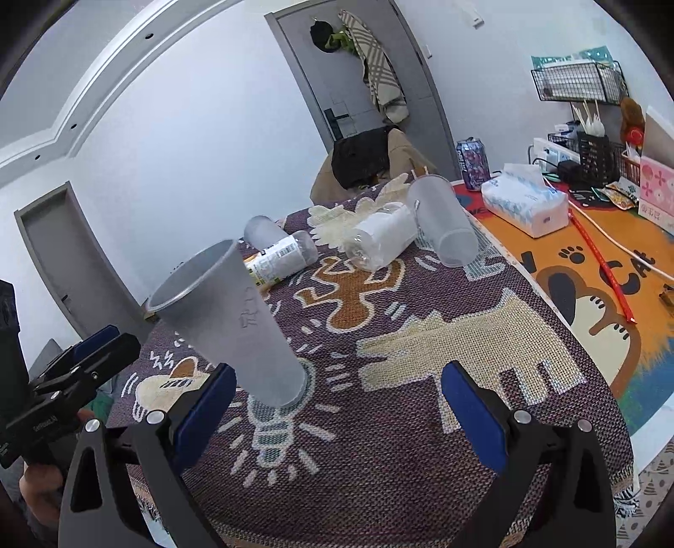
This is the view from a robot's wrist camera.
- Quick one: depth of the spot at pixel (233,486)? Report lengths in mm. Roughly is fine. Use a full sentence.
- Seen from the camera, the spot at pixel (233,486) lies at a depth of 166 millimeters.
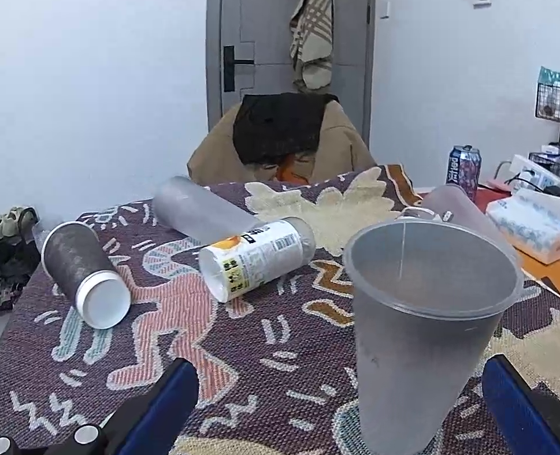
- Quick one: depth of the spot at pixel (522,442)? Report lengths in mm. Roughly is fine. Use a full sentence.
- Seen from the camera, the spot at pixel (522,442) lies at a depth of 65 millimeters.
